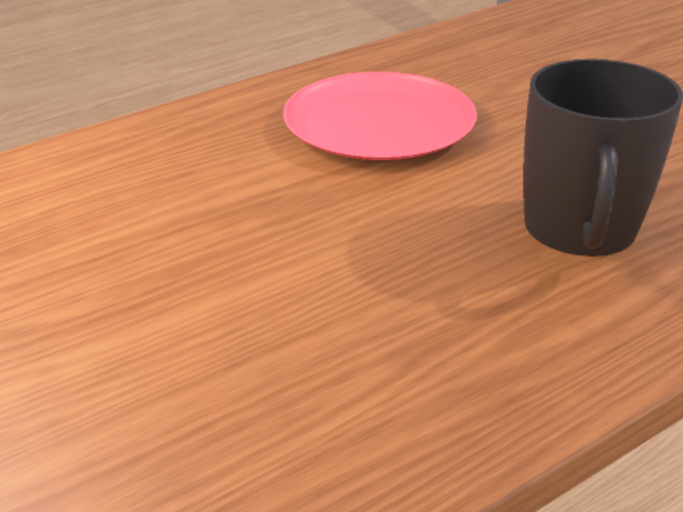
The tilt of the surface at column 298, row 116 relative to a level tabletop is 28°.
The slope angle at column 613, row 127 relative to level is 88°.
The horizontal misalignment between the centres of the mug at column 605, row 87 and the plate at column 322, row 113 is 21 cm.
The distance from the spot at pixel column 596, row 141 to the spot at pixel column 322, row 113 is 30 cm.
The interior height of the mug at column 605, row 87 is 10 cm.
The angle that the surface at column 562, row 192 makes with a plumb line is 5°.
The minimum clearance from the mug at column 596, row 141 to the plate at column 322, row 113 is 9 cm.
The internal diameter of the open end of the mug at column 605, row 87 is 9 cm.
